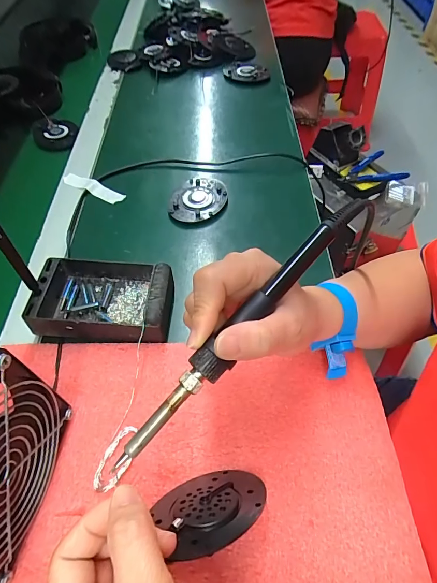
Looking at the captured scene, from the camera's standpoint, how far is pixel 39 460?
24.9 cm

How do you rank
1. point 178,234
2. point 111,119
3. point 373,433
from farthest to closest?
point 111,119
point 178,234
point 373,433

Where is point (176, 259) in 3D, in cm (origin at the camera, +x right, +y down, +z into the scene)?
(-4.7, -3.6, 40.3)

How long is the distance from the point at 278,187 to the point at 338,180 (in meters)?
0.21

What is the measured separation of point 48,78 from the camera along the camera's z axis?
62.7cm

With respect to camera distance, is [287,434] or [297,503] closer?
[297,503]

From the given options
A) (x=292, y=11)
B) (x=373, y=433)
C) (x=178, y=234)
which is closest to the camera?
(x=373, y=433)

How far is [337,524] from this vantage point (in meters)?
0.25

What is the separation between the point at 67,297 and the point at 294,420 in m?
0.24

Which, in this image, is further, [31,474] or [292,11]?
[292,11]

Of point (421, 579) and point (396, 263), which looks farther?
point (396, 263)

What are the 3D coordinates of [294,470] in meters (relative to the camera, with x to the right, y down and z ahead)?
(0.057, 0.134, 0.269)

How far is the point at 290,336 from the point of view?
19.9cm

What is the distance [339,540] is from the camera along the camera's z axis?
0.798ft

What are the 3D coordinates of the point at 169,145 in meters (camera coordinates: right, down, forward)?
(-0.072, -0.212, 0.522)

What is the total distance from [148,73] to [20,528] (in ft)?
2.29

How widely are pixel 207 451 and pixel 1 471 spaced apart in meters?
0.14

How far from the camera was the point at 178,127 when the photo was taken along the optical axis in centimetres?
56.0

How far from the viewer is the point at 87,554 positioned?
17.0 centimetres

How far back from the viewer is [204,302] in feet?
0.63

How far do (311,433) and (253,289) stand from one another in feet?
0.48

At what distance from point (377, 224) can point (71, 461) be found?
22.58 inches

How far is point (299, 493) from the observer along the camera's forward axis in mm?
261
